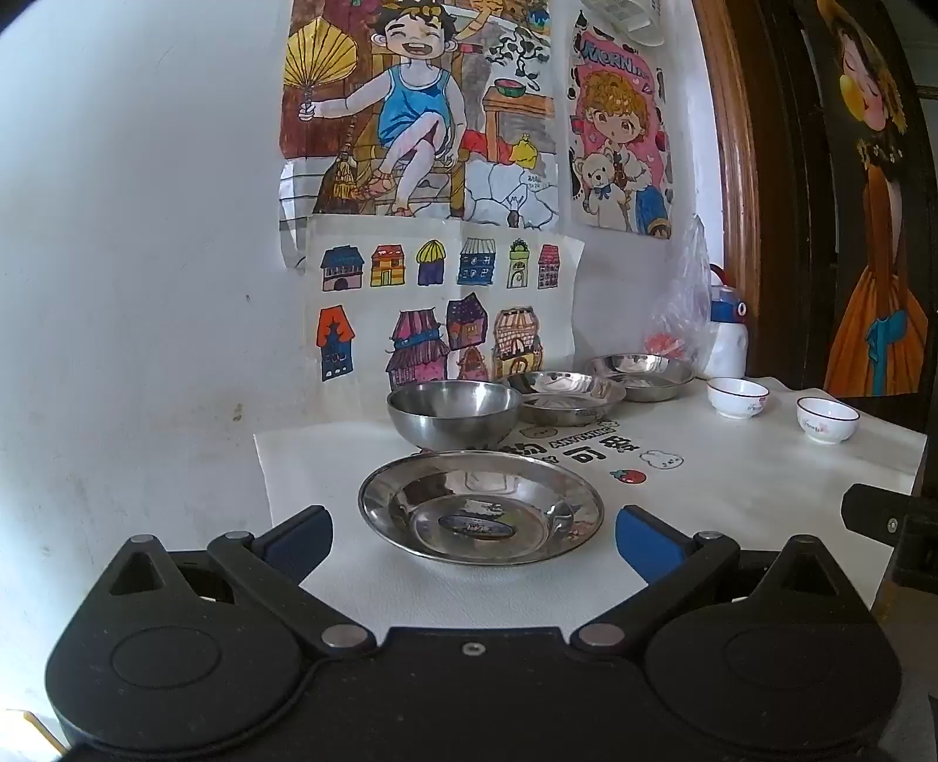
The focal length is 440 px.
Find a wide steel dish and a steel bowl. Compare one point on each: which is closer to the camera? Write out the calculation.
Wide steel dish: pixel (633, 374), depth ~ 66.0 cm
Steel bowl: pixel (486, 509), depth ~ 31.0 cm
Depths: 31.0 < 66.0
Closer to the camera: steel bowl
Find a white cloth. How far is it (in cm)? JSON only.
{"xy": [754, 480], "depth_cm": 33.2}
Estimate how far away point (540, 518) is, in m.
0.296
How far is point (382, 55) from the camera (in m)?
0.391
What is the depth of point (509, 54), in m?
0.470
